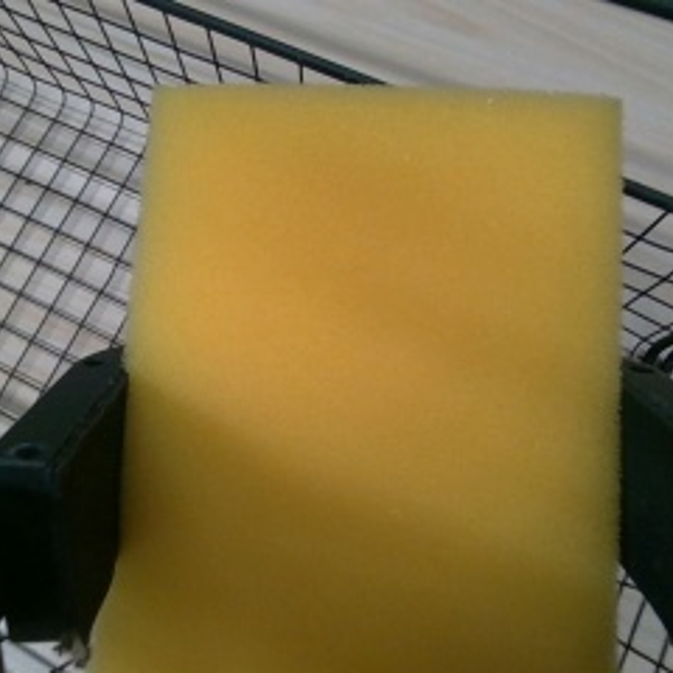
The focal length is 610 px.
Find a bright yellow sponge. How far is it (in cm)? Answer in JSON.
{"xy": [374, 441], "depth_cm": 8.0}
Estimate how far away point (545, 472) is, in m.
0.079
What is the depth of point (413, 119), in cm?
8.2
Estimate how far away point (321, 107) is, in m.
0.082
